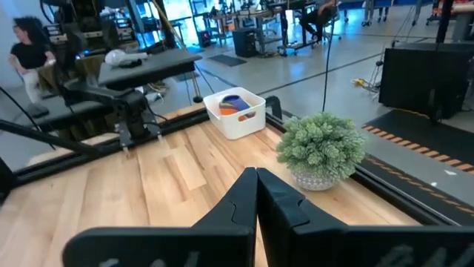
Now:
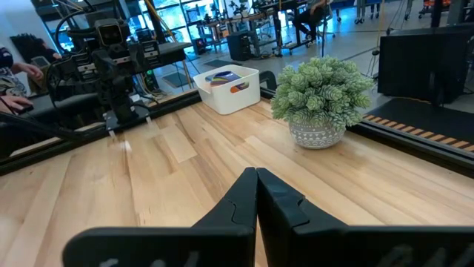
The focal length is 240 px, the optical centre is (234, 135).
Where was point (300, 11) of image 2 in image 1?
[308, 11]
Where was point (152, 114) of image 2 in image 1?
[163, 132]
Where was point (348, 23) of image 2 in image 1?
[355, 24]
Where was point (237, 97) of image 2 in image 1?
[244, 125]
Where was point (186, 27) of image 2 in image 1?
[192, 18]
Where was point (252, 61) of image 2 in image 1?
[256, 58]
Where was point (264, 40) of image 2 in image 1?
[269, 37]
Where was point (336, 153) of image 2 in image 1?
[331, 197]
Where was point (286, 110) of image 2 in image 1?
[289, 159]
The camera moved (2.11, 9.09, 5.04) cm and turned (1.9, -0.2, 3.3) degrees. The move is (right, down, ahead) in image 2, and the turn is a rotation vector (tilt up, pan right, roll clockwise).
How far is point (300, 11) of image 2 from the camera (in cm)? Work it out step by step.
Match in image 1: (308, 11)
Lens distortion: small
Corrected for the turn = (308, 11) rotated by (-1.9, 0.2, -3.3) degrees = (301, 17)
Shift in y = 17 - 11 = 6 px, too small to triangulate
Estimated depth ~ 488.5 cm
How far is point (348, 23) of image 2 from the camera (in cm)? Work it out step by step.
Match in image 1: (355, 24)
Lens distortion: small
Corrected for the turn = (355, 24) rotated by (-1.9, 0.2, -3.3) degrees = (348, 27)
Shift in y = 27 - 23 = 4 px, too small to triangulate
Estimated depth ~ 556.7 cm
